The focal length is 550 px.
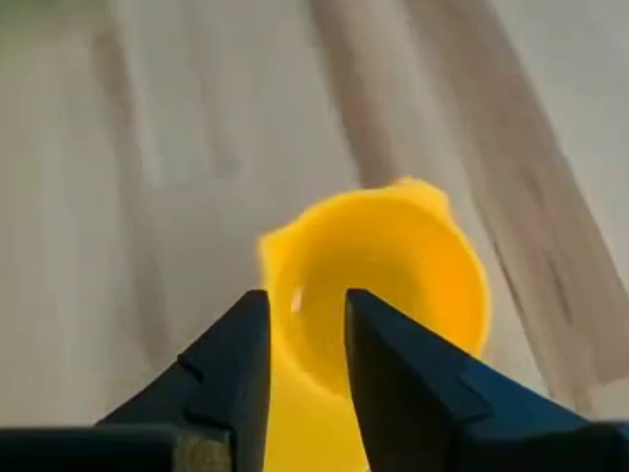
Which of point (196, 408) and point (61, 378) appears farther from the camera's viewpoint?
point (61, 378)

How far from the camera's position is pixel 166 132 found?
0.237 meters

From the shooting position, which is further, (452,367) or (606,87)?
(606,87)

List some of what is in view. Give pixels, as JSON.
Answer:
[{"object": "yellow cup", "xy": [379, 293]}]

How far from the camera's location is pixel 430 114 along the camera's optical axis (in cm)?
24.7

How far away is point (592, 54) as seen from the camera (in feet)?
0.855

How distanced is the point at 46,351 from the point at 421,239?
0.148 m

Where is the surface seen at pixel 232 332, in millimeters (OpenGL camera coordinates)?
(-13, -15, -83)

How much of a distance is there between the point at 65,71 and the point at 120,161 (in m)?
0.056

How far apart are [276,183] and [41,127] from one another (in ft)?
0.361

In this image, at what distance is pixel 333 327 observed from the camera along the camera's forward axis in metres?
0.198

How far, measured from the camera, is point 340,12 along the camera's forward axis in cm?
26.1

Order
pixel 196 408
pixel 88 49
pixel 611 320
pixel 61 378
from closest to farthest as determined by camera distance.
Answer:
pixel 196 408 → pixel 61 378 → pixel 611 320 → pixel 88 49

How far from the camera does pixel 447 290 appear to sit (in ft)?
0.619

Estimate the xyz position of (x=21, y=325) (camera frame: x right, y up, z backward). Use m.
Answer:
(-0.117, -0.036, -0.208)

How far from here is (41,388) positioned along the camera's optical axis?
20.1cm

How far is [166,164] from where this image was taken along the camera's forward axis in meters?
0.233

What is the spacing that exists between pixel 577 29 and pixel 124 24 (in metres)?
0.213
